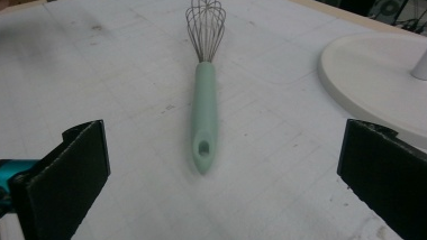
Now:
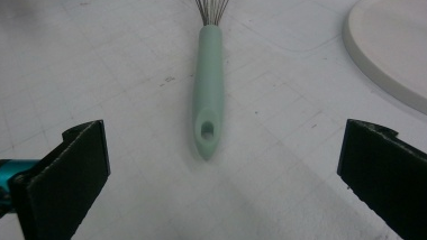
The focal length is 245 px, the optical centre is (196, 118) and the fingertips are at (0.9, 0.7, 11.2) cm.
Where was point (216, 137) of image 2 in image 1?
[211, 154]
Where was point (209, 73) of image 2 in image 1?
[205, 101]
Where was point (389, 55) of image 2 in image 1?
[356, 87]
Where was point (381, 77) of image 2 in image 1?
[350, 105]
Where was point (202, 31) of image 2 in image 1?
[198, 67]
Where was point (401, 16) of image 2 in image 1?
[364, 55]
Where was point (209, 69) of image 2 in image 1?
[205, 98]
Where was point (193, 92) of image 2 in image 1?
[191, 117]
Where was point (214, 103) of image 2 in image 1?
[209, 126]
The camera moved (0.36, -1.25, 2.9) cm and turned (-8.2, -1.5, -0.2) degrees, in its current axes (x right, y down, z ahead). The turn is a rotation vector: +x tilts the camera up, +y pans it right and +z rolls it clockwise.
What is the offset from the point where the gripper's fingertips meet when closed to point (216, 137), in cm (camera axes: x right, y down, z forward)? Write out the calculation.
Match in image 1: (211, 154)
Lens distortion: small
With the camera's turn undone = (211, 154) rotated by (8.2, 1.5, 0.2) degrees = (217, 119)
Shift in y = 119 - 137 = -18 px
Pixels from centre = 119 - 118 = 1 px
Depth = (focal length * move down - pixels from centre * move ahead) / shift = (245 * (-1.25) - 1 * 2.9) / (-18) = (-306.25 - 2.9) / (-18) = -309.15 / (-18) = 17.2 cm
Right of the camera = (x - centre x) * depth / focal length = (216 - 196) * 17.2 / 245 = 1.4 cm
Down from the camera = (y - centre y) * depth / focal length = (137 - 118) * 17.2 / 245 = 1.3 cm
From the fingertips = (right, down, depth) - fingertips = (1.4, 1.3, 17.2) - (0.9, 0.7, 11.2) = (0.5, 0.6, 6.0) cm
Would closing now pinch that exact spot? no
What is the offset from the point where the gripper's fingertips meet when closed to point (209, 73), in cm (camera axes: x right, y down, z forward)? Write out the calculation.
Match in image 1: (205, 101)
Lens distortion: small
With the camera's turn undone = (205, 101) rotated by (8.2, 1.5, 0.2) degrees = (212, 65)
Shift in y = 65 - 73 = -8 px, too small to triangulate
Depth ≈ 19.2 cm
Right of the camera = (x - centre x) * depth / focal length = (209 - 196) * 19.2 / 245 = 1.0 cm
Down from the camera = (y - centre y) * depth / focal length = (73 - 118) * 19.2 / 245 = -3.5 cm
From the fingertips = (right, down, depth) - fingertips = (1.0, -3.5, 19.2) - (0.9, 0.7, 11.2) = (0.1, -4.2, 8.0) cm
Would closing now pinch that exact spot? no
